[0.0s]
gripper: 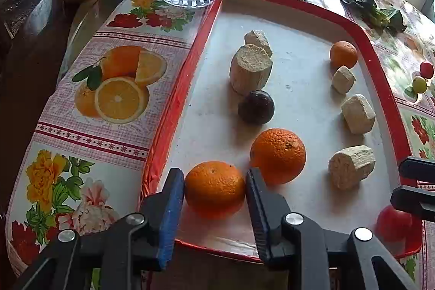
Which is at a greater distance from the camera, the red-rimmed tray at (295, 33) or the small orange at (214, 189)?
red-rimmed tray
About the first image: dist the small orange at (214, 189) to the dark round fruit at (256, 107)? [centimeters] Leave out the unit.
7.5
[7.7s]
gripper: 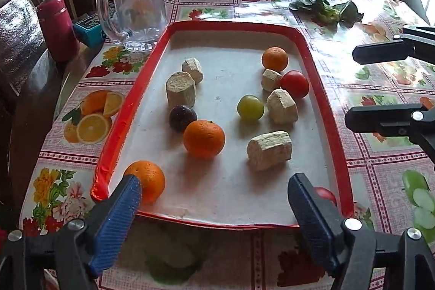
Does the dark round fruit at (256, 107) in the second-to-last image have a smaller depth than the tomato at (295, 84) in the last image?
Yep
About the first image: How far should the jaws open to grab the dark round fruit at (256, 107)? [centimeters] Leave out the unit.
2.6
